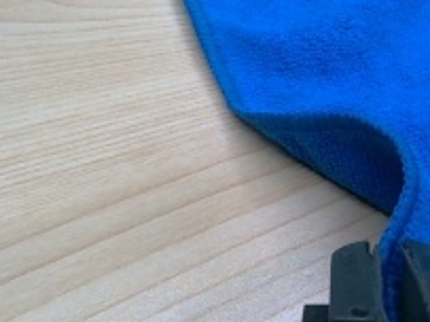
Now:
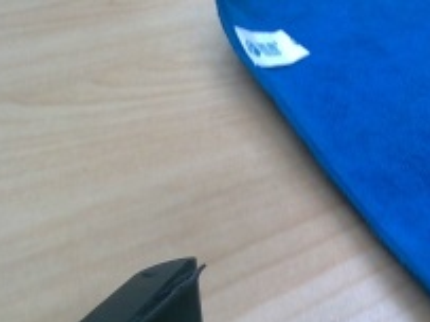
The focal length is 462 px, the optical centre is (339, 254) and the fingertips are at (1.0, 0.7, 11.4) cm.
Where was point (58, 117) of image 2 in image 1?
[10, 33]
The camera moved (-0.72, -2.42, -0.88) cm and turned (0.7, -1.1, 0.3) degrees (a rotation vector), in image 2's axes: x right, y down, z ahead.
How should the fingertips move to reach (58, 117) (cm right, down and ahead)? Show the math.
In image 1: (10, 33)
Lens distortion: small
Without the rotation = (10, 33) rotated by (-0.7, 1.1, -0.3) degrees = (24, 44)
Shift in y = 44 - 117 = -73 px
Pixels from centre = 44 - 254 = -210 px
Depth = (focal length * move down - pixels from centre * move ahead) / shift = (462 * (-2.42) - (-210) * (-0.88)) / (-73) = (-1118.04 - 184.8) / (-73) = -1302.84 / (-73) = 17.8 cm
Right of the camera: about -11.0 cm
Down from the camera: about -5.3 cm
Offset = (right, down, depth) - fingertips = (-11.0, -5.3, 17.8) - (1.0, 0.7, 11.4) = (-12.0, -6.0, 6.4) cm
If I closed now, would that point be between the fingertips? no
